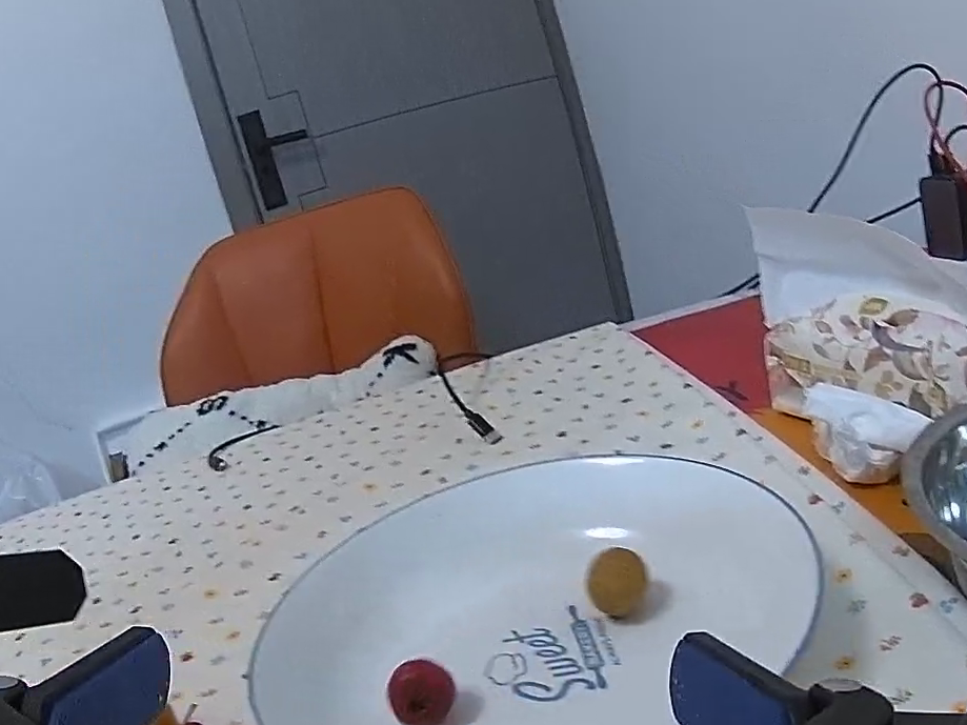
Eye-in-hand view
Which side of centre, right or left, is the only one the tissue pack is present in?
Right
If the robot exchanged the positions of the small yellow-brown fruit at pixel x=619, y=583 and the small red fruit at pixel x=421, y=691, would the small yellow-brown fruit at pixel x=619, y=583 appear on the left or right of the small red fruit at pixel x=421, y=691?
Left
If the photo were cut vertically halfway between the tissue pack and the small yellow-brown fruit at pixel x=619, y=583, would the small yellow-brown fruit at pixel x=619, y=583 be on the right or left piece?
Left
